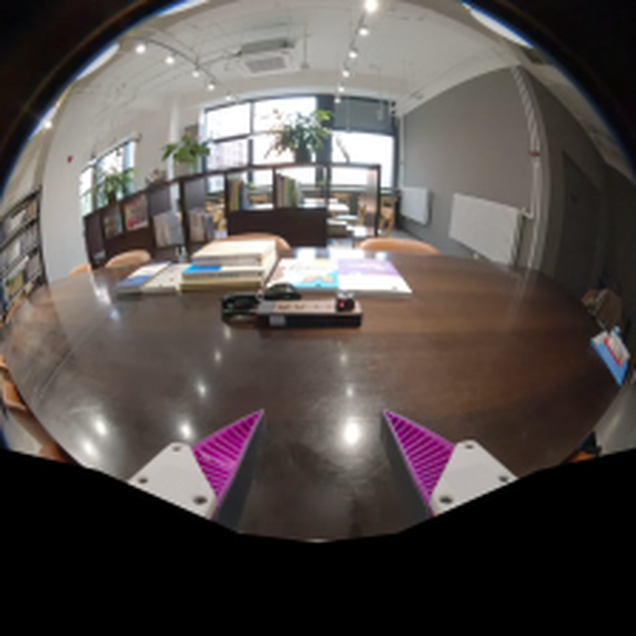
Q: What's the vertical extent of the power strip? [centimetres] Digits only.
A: 3.3
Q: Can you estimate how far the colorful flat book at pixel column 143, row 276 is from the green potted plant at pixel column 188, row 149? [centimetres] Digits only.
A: 172.0
